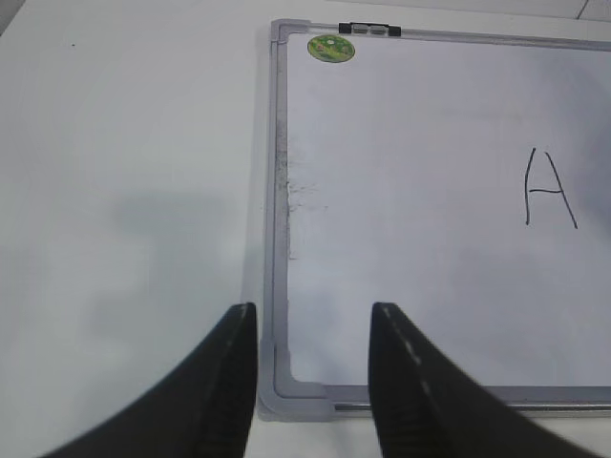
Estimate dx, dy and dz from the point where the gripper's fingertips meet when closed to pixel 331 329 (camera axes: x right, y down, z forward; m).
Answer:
(0.016, 0.049, 0.205)

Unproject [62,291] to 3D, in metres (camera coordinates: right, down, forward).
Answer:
(-0.169, 0.054, 0.330)

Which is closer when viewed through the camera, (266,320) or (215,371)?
(215,371)

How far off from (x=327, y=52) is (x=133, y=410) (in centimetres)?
50.4

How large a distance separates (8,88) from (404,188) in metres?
0.387

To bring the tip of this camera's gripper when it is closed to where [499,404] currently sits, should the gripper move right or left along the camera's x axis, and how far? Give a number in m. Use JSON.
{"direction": "right", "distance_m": 0.029}

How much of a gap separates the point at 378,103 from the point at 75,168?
0.290 m

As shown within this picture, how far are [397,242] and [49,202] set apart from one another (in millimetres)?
279

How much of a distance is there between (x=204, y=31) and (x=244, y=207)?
26.4 cm

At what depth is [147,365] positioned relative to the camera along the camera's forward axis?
0.994 ft

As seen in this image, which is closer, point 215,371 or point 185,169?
point 215,371

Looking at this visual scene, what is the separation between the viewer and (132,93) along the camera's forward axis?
464 millimetres

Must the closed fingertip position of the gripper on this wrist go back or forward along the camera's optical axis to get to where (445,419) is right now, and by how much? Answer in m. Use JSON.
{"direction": "back", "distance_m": 0.051}

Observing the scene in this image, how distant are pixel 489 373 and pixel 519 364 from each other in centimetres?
2.4

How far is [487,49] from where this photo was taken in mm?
557

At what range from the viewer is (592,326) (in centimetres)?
34.4

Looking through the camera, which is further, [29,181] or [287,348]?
[29,181]

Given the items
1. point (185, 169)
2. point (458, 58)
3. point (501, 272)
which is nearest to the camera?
point (501, 272)

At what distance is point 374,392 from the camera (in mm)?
112

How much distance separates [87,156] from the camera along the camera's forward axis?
1.342 feet

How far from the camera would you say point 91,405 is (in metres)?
0.286

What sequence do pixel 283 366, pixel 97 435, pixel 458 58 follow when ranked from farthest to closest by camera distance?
pixel 458 58 > pixel 283 366 > pixel 97 435

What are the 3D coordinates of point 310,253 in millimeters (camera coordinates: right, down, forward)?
(4, 31, 363)

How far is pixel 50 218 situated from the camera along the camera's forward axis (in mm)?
367

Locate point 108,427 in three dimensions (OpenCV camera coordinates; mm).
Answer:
(-28, 31, 68)

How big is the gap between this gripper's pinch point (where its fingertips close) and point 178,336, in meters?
0.220

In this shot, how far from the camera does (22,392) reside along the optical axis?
0.287m
